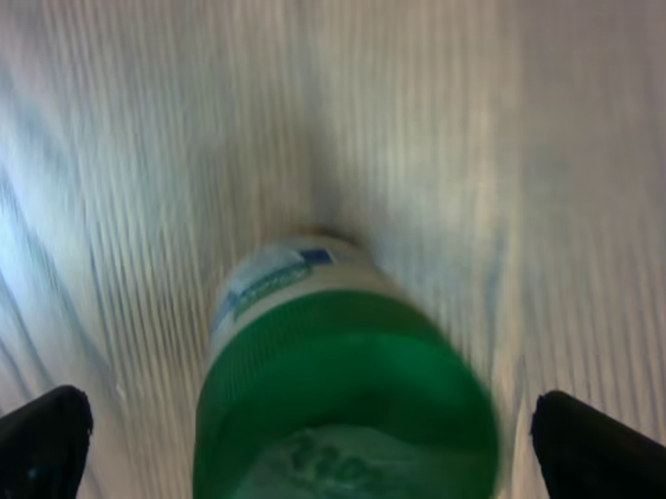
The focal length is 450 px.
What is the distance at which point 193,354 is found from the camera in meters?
0.17

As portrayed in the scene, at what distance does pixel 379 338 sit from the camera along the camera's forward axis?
93mm

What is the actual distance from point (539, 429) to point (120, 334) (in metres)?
0.14

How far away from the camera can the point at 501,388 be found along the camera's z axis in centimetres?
19.3

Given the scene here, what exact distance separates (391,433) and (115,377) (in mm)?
122

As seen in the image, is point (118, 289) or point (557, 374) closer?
point (118, 289)

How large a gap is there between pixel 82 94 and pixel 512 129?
0.16 metres

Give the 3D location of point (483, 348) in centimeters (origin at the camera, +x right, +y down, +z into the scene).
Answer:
(6.3, 4.1, 18.9)

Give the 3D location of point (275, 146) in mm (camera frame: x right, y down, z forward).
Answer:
(-21, -38, 163)

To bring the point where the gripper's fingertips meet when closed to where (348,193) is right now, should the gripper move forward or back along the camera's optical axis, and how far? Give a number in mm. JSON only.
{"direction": "forward", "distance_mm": 75}

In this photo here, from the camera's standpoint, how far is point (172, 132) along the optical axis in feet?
0.52

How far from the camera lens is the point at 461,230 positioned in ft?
0.59

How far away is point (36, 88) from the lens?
0.487 ft

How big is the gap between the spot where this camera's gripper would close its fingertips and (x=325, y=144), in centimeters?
10.2

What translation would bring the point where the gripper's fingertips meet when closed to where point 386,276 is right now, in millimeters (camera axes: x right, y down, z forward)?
(23, -24, 82)

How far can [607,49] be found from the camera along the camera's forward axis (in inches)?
6.97

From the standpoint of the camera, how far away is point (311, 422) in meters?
0.09

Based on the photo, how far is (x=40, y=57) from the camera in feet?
0.48

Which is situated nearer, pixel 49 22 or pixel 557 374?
pixel 49 22

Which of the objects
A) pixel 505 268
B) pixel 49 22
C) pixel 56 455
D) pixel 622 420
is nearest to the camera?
pixel 56 455

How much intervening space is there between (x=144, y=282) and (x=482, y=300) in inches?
5.19

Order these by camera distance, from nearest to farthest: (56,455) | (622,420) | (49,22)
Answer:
(56,455), (49,22), (622,420)

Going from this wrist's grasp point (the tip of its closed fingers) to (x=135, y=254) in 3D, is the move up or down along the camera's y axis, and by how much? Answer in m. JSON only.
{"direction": "up", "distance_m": 0.033}

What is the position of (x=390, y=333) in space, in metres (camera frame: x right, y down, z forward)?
(0.012, 0.017, 0.094)

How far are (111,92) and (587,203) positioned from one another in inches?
7.35

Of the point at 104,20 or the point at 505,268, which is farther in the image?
the point at 505,268

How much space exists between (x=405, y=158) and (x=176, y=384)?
123mm
